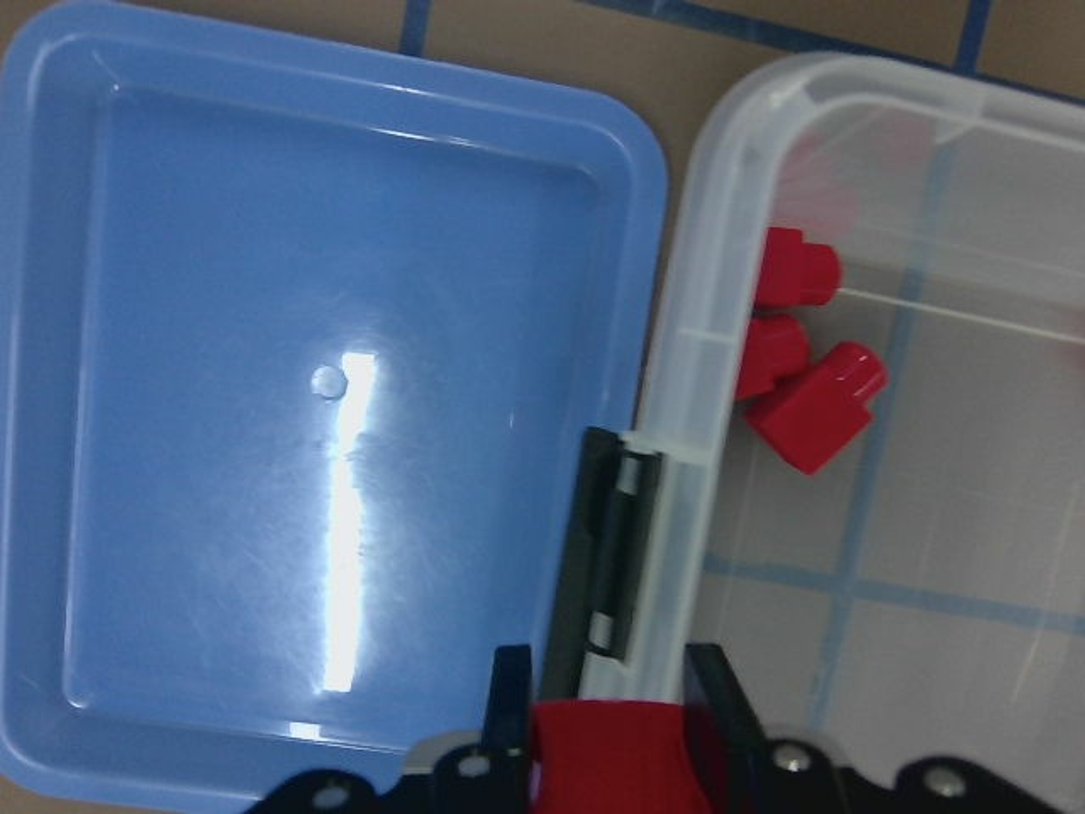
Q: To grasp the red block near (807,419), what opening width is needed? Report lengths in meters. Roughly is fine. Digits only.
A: 0.03
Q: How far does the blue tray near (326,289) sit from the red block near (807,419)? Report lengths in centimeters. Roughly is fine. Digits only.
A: 21
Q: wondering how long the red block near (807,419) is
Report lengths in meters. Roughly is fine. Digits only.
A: 0.06
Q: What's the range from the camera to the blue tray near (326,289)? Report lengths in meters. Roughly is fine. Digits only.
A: 0.34
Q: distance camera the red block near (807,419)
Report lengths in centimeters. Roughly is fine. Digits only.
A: 32
